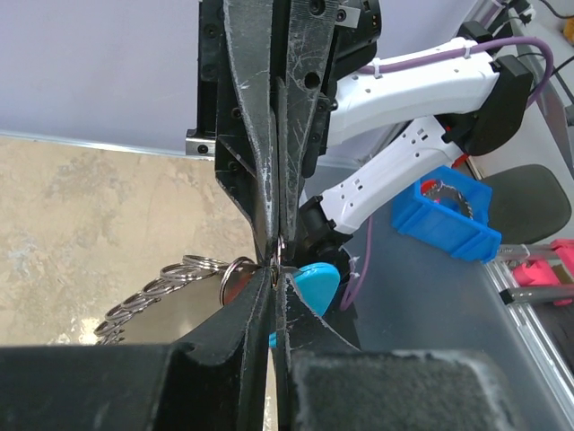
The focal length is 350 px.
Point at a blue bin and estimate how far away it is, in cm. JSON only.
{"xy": [423, 219], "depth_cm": 72.9}
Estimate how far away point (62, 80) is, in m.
0.58
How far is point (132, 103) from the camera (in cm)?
63.7
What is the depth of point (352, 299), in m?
0.60
